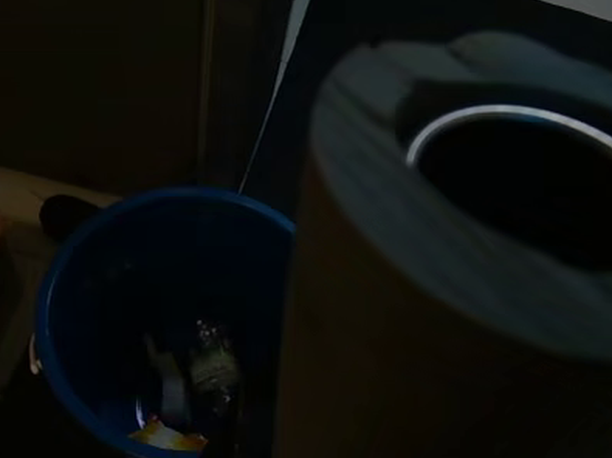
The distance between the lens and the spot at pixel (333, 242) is 5.1 cm.
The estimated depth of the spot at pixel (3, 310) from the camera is 76.5 cm.
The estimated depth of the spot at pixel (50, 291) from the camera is 54.2 cm.
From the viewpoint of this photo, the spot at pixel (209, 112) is 73.6 cm away.
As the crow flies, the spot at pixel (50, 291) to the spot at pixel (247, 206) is 19.9 cm.
